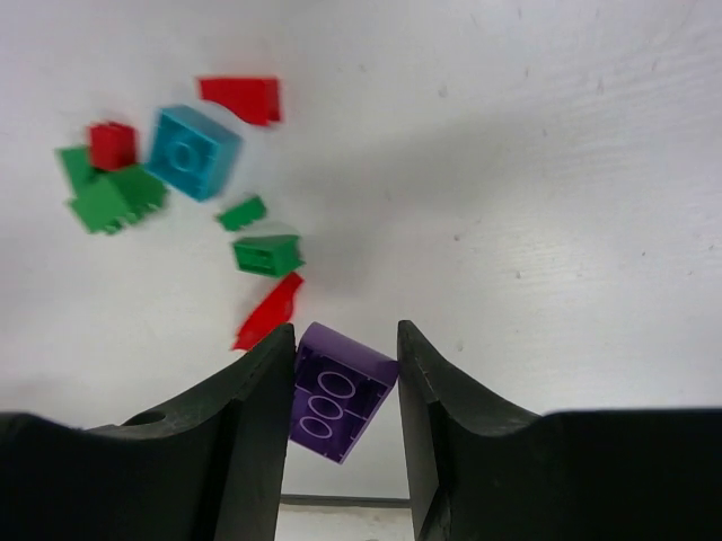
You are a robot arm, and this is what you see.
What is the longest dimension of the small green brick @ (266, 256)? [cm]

3.4

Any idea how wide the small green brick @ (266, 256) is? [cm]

1.9

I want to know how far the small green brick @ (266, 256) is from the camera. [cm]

21.9

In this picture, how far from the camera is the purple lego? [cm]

14.4

